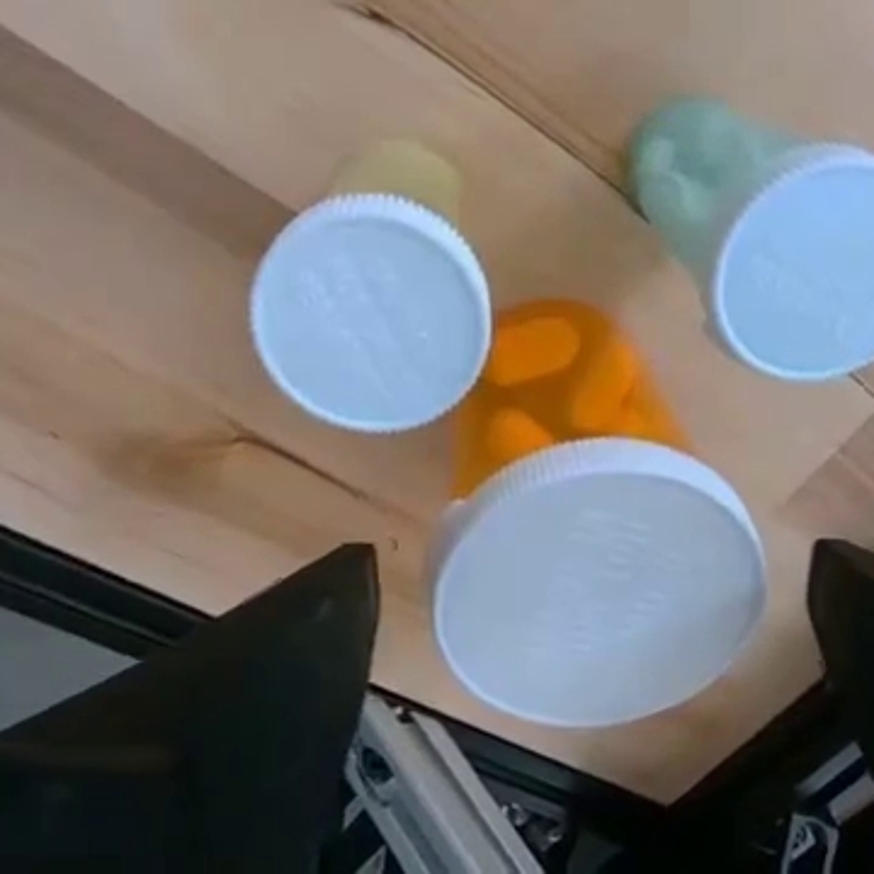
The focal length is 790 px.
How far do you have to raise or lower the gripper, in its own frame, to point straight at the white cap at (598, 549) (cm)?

0.7 up

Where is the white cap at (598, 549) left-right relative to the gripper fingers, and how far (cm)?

0.2 to the left

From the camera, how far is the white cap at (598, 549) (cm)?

10.0

